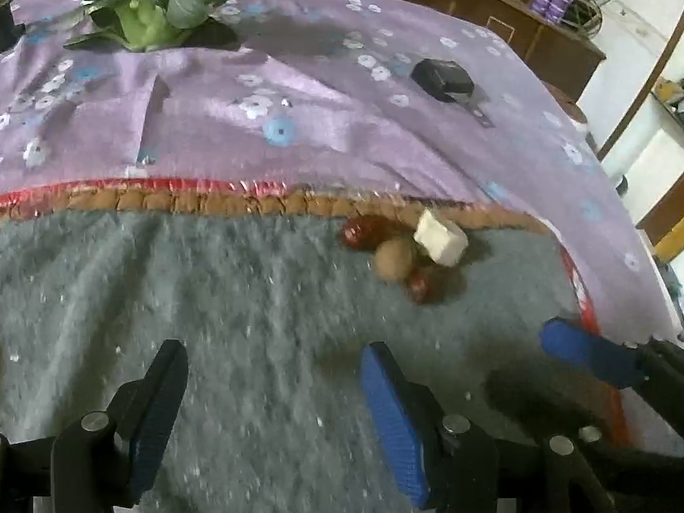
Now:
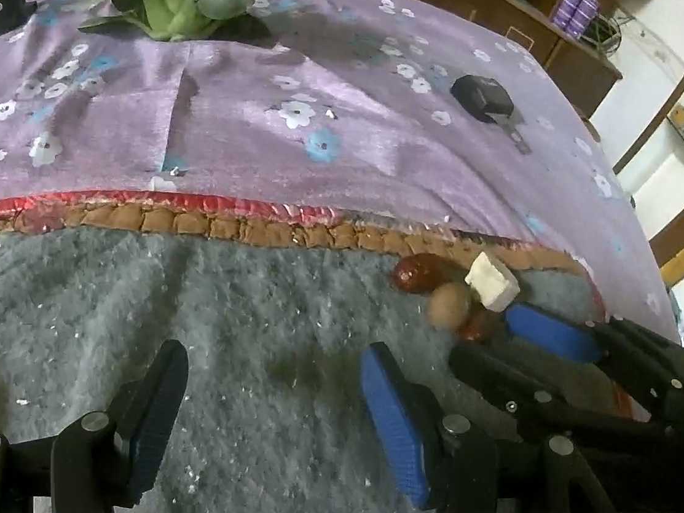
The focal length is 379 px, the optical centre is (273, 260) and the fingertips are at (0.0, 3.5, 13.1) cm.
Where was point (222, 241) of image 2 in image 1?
[185, 214]
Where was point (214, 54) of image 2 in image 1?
[183, 59]
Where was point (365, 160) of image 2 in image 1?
[319, 141]
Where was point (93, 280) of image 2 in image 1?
[76, 254]
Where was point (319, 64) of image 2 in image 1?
[280, 61]
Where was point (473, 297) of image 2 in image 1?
[420, 251]
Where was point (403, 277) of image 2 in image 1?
[348, 235]
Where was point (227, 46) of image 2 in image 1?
[195, 52]
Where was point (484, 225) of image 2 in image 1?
[437, 191]
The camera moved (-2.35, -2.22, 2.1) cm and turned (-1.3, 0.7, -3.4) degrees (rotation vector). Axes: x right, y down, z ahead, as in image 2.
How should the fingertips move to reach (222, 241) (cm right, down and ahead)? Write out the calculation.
In image 1: (185, 214)
Lens distortion: small
Without the rotation = (185, 214) rotated by (1.3, -0.7, 3.4) degrees = (183, 200)
Shift in y = 200 − 241 = -41 px
Pixels from centre = 200 − 260 = -60 px
Depth = (focal length × move down − pixels from centre × move ahead) / shift = (379 × (-2.22) − (-60) × 2.1) / (-41) = (-841.38 − (-126)) / (-41) = -715.38 / (-41) = 17.4 cm
Right of the camera = (x − centre x) × depth / focal length = (222 − 273) × 17.4 / 379 = -2.3 cm
Down from the camera = (y − centre y) × depth / focal length = (241 − 260) × 17.4 / 379 = -0.9 cm
From the fingertips = (right, down, depth) − fingertips = (-2.3, -0.9, 17.4) − (0.0, 3.5, 13.1) = (-2.3, -4.4, 4.3) cm
Would closing now pinch that exact spot? no
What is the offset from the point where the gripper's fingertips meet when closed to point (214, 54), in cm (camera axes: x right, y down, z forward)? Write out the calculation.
In image 1: (183, 59)
Lens distortion: too large to triangulate
Depth ≈ 25.4 cm
Right of the camera ≈ -4.5 cm
Down from the camera ≈ -15.6 cm
From the fingertips = (right, down, depth) − fingertips = (-4.5, -15.6, 25.4) − (0.0, 3.5, 13.1) = (-4.5, -19.1, 12.3) cm
Would closing now pinch that exact spot? no
